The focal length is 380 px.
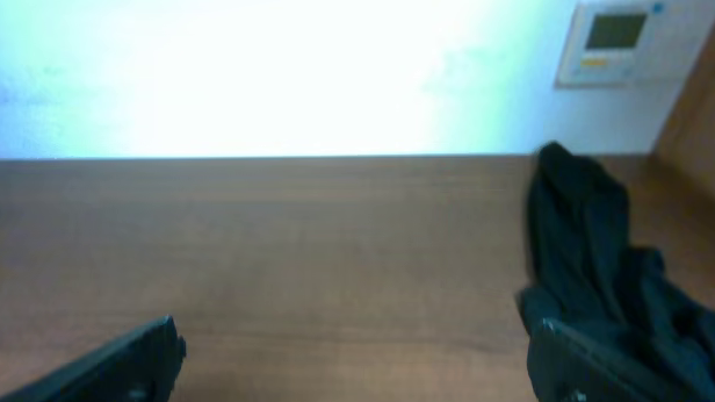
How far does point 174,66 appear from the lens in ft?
2.083

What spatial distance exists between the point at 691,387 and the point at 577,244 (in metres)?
0.195

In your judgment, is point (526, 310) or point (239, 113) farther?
point (239, 113)

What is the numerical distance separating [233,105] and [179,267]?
317mm

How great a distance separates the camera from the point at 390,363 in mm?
381

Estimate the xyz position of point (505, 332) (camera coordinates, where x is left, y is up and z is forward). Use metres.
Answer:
(-0.160, -0.143, 0.408)

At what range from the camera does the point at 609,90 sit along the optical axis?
2.143 feet

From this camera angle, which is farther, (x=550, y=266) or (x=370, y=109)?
(x=370, y=109)

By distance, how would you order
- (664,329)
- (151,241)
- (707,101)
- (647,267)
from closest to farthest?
1. (664,329)
2. (647,267)
3. (151,241)
4. (707,101)

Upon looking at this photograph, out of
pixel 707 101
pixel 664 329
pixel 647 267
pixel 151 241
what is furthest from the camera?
pixel 707 101

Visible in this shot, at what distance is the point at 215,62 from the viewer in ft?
2.068

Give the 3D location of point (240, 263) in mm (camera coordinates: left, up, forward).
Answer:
(156, -83, 502)

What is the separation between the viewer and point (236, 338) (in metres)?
0.406

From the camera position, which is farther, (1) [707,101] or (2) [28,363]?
(1) [707,101]

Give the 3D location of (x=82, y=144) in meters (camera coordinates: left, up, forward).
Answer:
(0.536, 0.110, 0.723)

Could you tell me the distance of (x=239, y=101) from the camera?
0.670 m

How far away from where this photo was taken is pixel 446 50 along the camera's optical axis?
617mm

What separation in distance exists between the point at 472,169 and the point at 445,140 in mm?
76

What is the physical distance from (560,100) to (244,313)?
2.044 ft

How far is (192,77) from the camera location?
645mm

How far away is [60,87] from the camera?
0.657 m

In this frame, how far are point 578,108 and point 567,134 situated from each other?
5.1 cm

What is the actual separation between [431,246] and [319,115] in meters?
0.322
